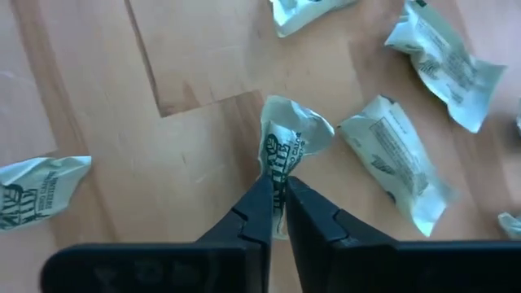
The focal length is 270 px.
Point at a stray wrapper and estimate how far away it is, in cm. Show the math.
Pixel: (378, 133)
Edge pixels: (363, 109), (441, 215)
Span in the image = √((441 − 363)² + (215 − 109)²) = 132 px
Real span ≈ 5.8 cm
Distance from the camera = focal length × real span / span in the image = 270 × 5.8 / 132 = 11.9 cm
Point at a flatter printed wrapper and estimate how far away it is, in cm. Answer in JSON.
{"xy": [460, 77], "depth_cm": 11.7}
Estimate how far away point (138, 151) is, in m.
0.110
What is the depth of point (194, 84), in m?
0.113
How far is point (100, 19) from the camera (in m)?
0.110
